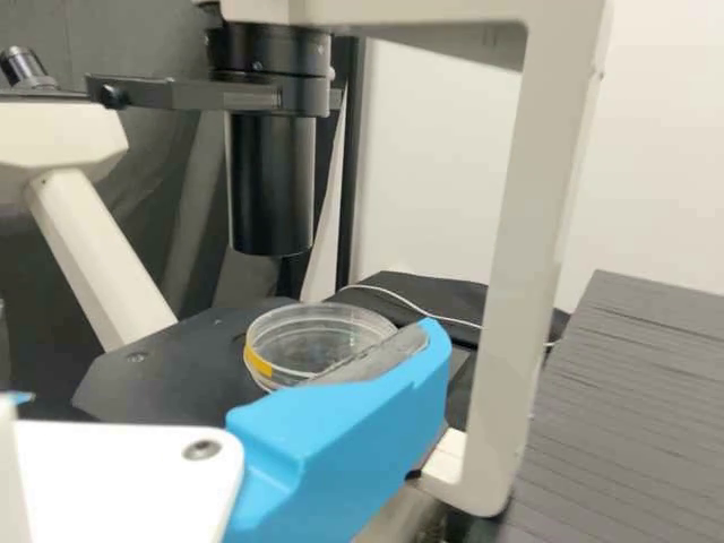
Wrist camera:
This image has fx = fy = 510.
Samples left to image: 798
**Question:** depth from camera for pixel (57, 189)
(Unit: centimetres)
**Answer:** In camera coordinates, pixel (57, 189) has a depth of 35.9 cm.

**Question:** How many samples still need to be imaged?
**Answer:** 798 samples

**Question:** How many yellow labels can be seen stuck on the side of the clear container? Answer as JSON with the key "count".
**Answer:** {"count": 1}

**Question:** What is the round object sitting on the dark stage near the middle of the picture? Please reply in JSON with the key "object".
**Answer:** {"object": "petri dish"}

**Question:** Is pixel (678, 123) or is the black condenser at (268, 182) the farther one from the camera?
**Answer:** Comparing the black condenser at (268, 182) and pixel (678, 123), the more distant object is pixel (678, 123).

**Question:** What's the depth to pixel (679, 231) in centimetres?
**Answer:** In this image, the depth of pixel (679, 231) is roughly 72.6 cm.

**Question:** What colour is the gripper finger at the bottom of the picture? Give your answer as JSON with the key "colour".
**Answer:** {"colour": "blue"}

